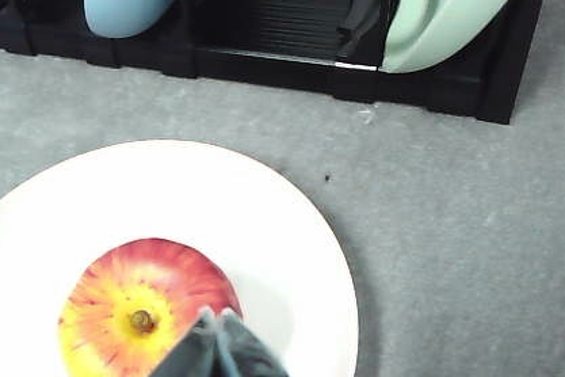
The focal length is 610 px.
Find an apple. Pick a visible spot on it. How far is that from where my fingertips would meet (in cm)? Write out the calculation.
Where the fingertips would meet: pixel (216, 330), depth ~ 13.4 cm
Apple: pixel (136, 338), depth ~ 21.9 cm
Forward = object depth - fingertip depth = 21.9 - 13.4 = 8.5 cm
Right of the fingertips ~ -2.9 cm
Down from the fingertips ~ 1.9 cm
Total distance = sqrt(forward**2 + right**2 + down**2) = sqrt(8.5**2 + (-2.9)**2 + 1.9**2) = 9.2 cm
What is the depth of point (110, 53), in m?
0.386
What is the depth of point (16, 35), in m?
0.408
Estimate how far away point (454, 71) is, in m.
0.310
